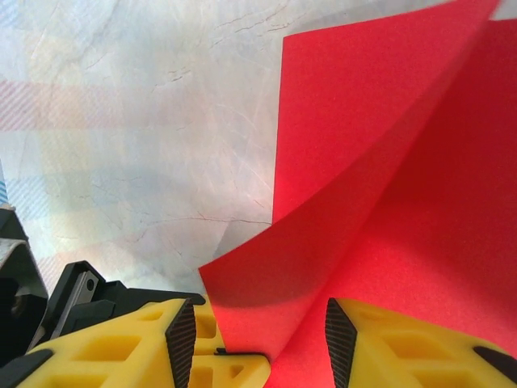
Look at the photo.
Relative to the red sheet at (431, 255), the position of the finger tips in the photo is lower.
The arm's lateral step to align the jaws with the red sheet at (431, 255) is 5.3 cm right.
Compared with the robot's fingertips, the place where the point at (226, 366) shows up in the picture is lower.
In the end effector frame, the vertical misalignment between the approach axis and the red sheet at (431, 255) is 1.3 cm up.
